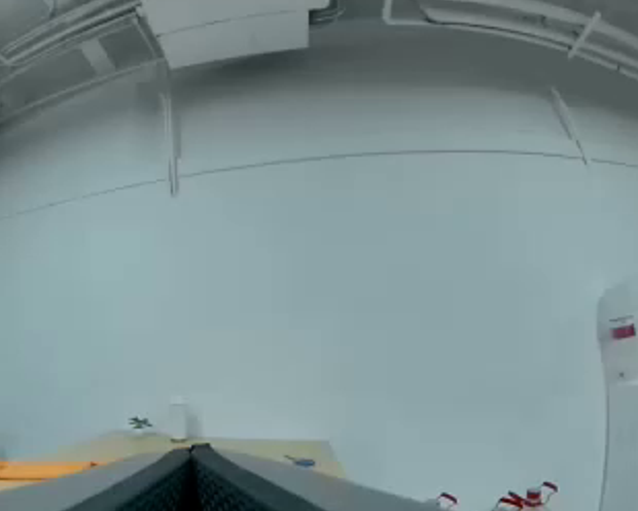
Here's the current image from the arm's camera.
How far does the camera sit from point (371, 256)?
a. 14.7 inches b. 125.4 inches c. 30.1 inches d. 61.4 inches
d. 61.4 inches
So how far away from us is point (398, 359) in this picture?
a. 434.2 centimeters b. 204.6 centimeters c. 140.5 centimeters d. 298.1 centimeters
c. 140.5 centimeters
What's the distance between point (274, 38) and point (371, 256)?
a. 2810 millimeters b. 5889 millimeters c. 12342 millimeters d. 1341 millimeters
d. 1341 millimeters
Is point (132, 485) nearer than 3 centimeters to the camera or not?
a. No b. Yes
a. No
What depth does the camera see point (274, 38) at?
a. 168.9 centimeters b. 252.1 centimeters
a. 168.9 centimeters
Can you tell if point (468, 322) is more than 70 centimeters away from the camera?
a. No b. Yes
b. Yes
